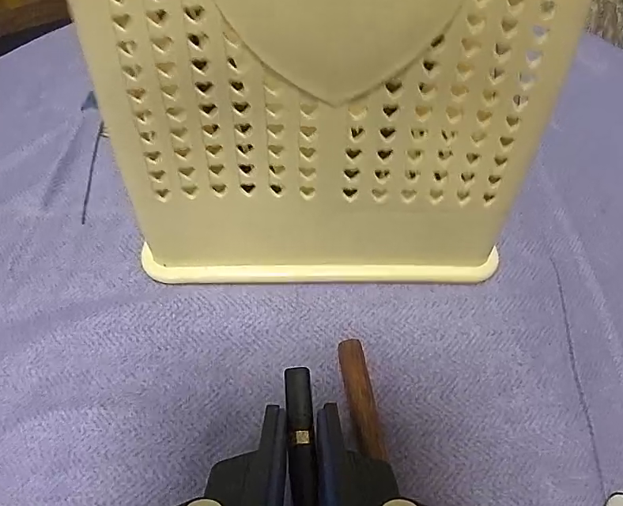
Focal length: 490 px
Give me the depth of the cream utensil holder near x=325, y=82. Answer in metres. Approx. 0.115 metres.
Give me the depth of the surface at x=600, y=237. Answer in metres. Approx. 0.191 metres.
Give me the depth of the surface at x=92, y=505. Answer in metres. Approx. 0.109 metres.
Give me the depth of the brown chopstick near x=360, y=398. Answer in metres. Approx. 0.131 metres.
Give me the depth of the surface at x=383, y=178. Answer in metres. Approx. 0.140 metres.
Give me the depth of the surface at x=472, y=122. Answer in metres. Approx. 0.125 metres.
